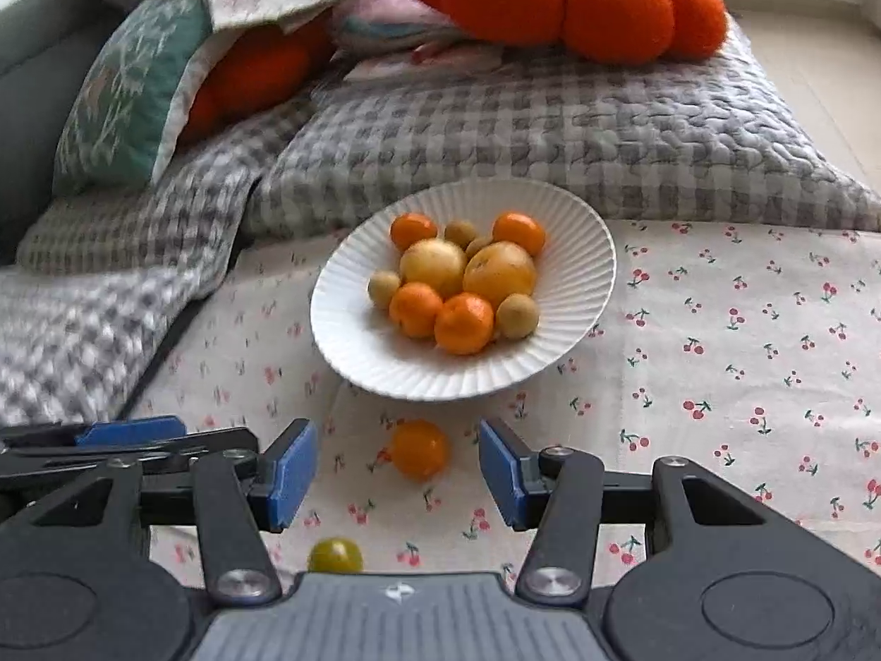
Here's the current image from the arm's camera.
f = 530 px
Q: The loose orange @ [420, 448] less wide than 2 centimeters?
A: No.
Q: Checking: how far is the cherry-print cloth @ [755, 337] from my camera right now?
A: 28 centimeters.
